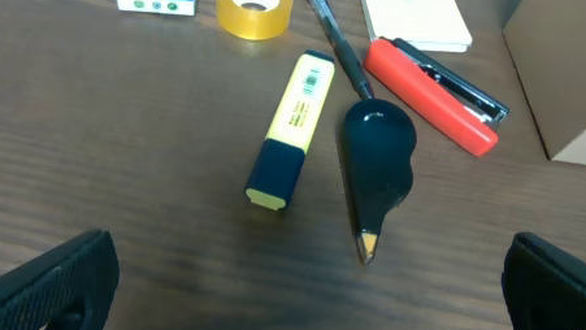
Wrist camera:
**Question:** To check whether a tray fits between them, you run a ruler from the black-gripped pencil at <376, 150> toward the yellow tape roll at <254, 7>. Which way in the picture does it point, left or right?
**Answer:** left

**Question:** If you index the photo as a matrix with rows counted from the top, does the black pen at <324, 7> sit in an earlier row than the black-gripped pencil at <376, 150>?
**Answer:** yes

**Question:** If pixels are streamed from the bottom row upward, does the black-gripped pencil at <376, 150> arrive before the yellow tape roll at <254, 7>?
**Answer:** yes

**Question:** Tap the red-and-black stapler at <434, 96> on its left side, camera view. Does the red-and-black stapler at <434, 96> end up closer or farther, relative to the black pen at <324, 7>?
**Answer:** farther

